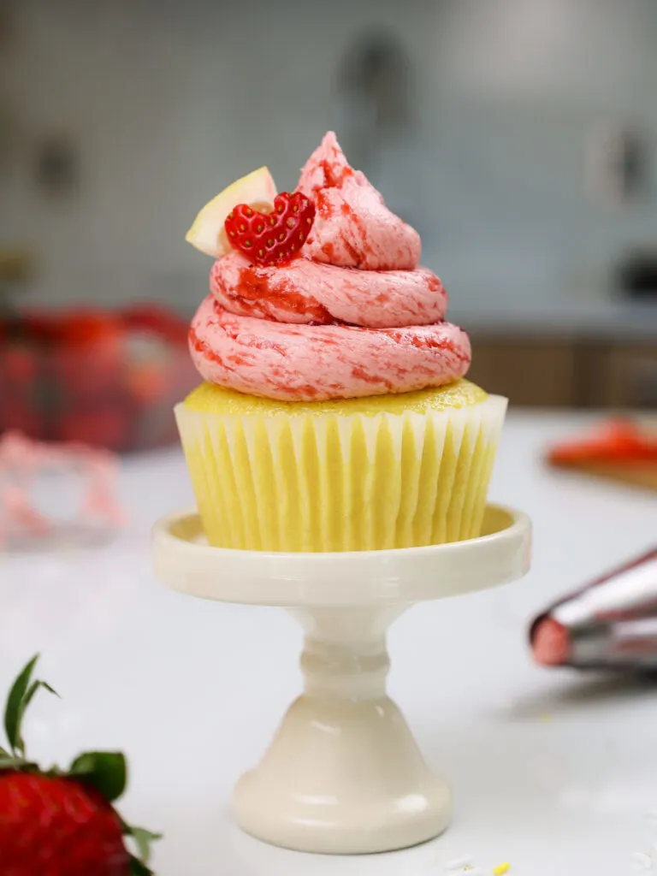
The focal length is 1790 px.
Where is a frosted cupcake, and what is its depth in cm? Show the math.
Location: (330, 375)
Endpoints: (263, 168), (372, 547)
Span in pixels = √((372 - 263)² + (547 - 168)²) = 394 px
Actual span ≈ 7.7 cm
Depth = focal length · actual span / span in pixels = 1790 · 7.7 / 394 = 35.0 cm
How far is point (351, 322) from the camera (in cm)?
34.7
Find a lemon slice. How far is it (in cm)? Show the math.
Location: (222, 206)
Endpoints: (192, 245), (269, 174)
Span in pixels = √((269 - 192)² + (245 - 174)²) = 105 px
Actual span ≈ 2.2 cm
Depth = focal length · actual span / span in pixels = 1790 · 2.2 / 105 = 37.5 cm
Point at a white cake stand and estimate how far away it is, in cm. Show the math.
Location: (346, 671)
Endpoints: (340, 852), (343, 553)
Span in pixels = √((343 - 340)² + (852 - 553)²) = 299 px
Actual span ≈ 5.9 cm
Depth = focal length · actual span / span in pixels = 1790 · 5.9 / 299 = 35.3 cm
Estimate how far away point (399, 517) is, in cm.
35.0
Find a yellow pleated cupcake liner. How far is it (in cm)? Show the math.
Location: (341, 473)
Endpoints: (192, 476), (491, 468)
Span in pixels = √((491 - 192)² + (476 - 468)²) = 299 px
Actual span ≈ 5.8 cm
Depth = focal length · actual span / span in pixels = 1790 · 5.8 / 299 = 34.7 cm
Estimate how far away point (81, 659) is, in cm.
45.8
